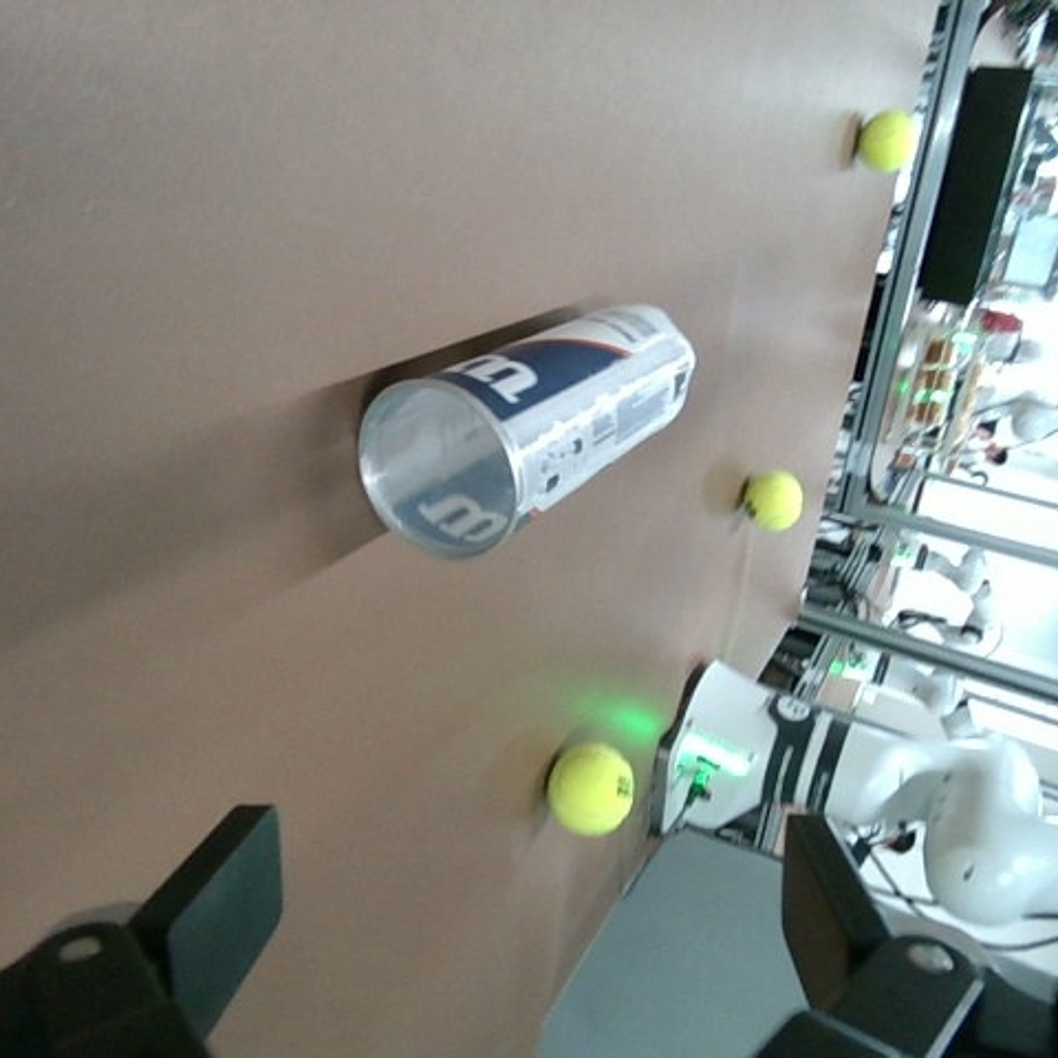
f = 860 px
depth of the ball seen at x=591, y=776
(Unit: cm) About 63.7cm.
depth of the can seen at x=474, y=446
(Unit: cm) About 32.9cm.
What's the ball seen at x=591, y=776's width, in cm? Looks like 6.5cm.
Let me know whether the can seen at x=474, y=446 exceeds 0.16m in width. No
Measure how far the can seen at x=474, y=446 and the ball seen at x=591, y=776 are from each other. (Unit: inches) About 14.9in.
